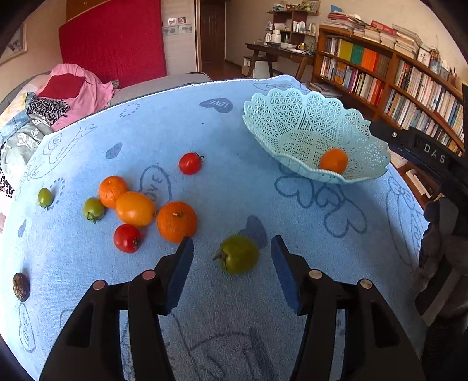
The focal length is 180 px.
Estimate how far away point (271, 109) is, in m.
0.267
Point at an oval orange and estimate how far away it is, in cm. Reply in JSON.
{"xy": [135, 209], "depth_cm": 15.4}
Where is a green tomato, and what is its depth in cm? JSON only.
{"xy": [238, 254], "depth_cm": 13.5}
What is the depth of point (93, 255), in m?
0.144
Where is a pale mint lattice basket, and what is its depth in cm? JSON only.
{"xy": [292, 117], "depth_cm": 28.3}
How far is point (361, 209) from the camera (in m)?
0.184
